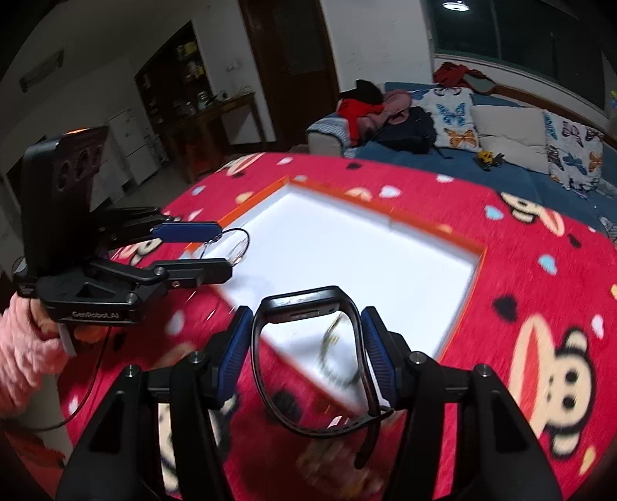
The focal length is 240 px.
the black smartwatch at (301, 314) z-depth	12.2 centimeters
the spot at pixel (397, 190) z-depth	33.4 centimeters
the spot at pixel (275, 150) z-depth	257.6 centimeters
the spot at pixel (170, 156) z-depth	376.8 centimeters
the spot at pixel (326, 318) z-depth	20.7 centimeters
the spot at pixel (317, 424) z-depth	14.5 centimeters
